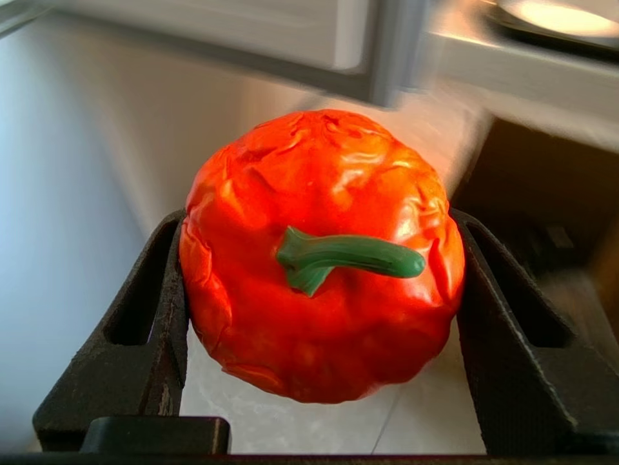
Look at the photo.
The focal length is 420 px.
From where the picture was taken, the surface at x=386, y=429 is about 0.929m away.
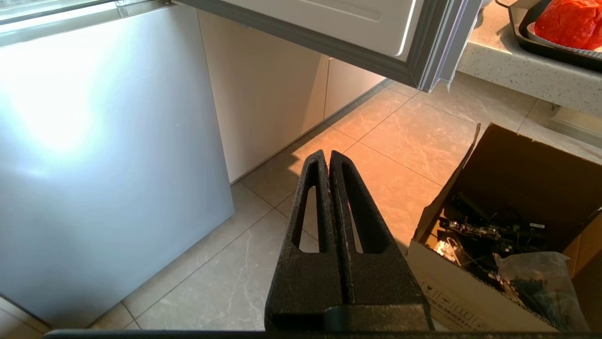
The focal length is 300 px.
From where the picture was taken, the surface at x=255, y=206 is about 1.206m away.
